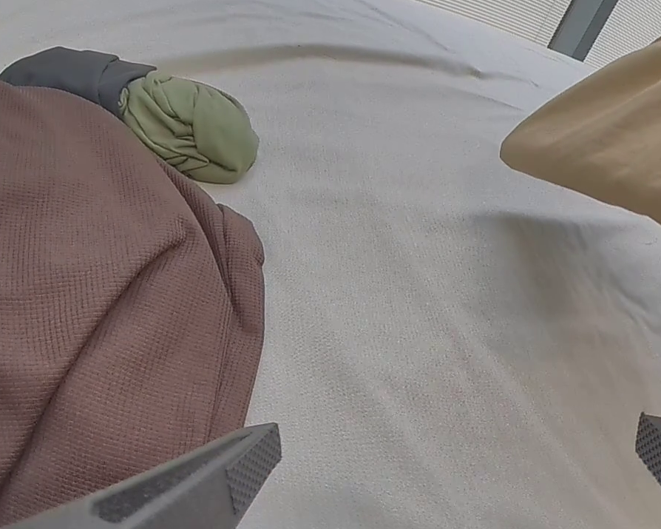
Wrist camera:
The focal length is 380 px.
How much distance separates the camera from the spot at pixel <175, 180> (centimeters)? Answer: 28.1 cm
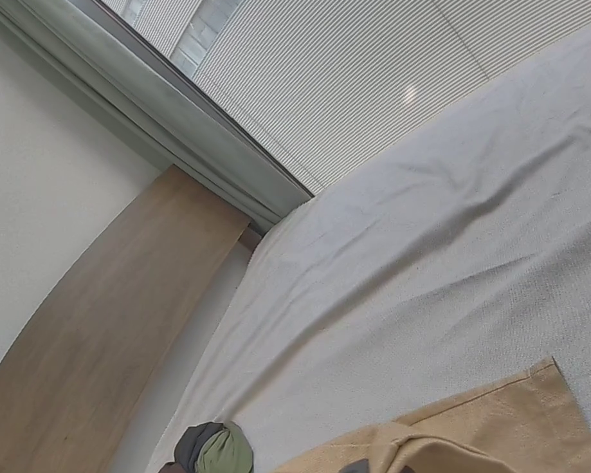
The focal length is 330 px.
How much distance separates the camera from the spot at pixel <426, 194> (centimeters)? Answer: 55.7 cm
